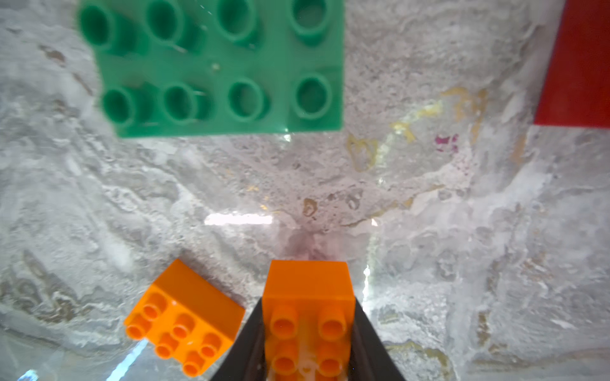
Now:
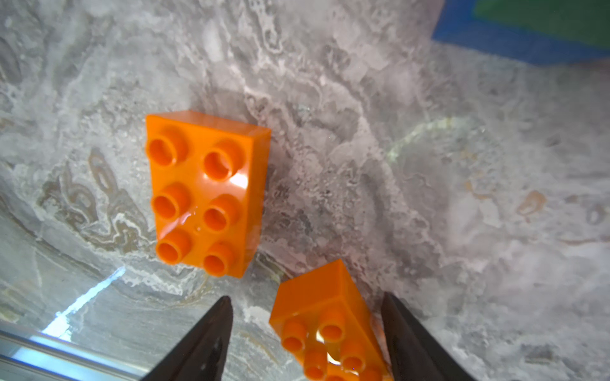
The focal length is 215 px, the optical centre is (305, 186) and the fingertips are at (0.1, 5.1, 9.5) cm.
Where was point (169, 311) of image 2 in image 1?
[115, 359]
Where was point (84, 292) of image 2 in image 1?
[49, 362]
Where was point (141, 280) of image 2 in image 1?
[87, 340]
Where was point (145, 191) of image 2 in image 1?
[66, 271]
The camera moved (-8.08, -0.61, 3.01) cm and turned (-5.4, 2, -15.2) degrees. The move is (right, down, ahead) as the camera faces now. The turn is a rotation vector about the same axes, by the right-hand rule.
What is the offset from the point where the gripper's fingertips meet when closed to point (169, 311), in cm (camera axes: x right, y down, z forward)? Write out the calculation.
Same point in image 1: (115, 359)
Lens distortion: small
With the camera's turn undone = (115, 359) rotated by (5.4, -2, 15.2) degrees = (77, 279)
Parallax in x = 77 - 169 = -92 px
Pixels from centre = 77 - 305 = -228 px
Depth = (focal length * move right - pixels from centre * move ahead) / parallax = (215 * (-8.08) - (-228) * 3.01) / (-92) = (-1737.2 - (-686.28)) / (-92) = -1050.92 / (-92) = 11.4 cm
Right of the camera ~ -7.2 cm
Down from the camera ~ 6.2 cm
Offset = (right, down, depth) - fingertips = (-7.2, 6.2, 11.4) - (0.1, 5.1, 9.5) = (-7.3, 1.1, 1.9) cm
Between the fingers? no
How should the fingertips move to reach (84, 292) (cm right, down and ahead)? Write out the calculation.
Same point in image 1: (49, 362)
Lens distortion: small
With the camera's turn undone = (49, 362) rotated by (5.4, -2, 15.2) degrees = (10, 267)
Parallax in x = 10 - 84 = -74 px
Pixels from centre = 10 - 305 = -295 px
Depth = (focal length * move right - pixels from centre * move ahead) / parallax = (215 * (-8.08) - (-295) * 3.01) / (-74) = (-1737.2 - (-887.95)) / (-74) = -849.25 / (-74) = 11.5 cm
Right of the camera ~ -11.9 cm
Down from the camera ~ 5.3 cm
Offset = (right, down, depth) - fingertips = (-11.9, 5.3, 11.5) - (0.1, 5.1, 9.5) = (-12.0, 0.2, 2.0) cm
Between the fingers? no
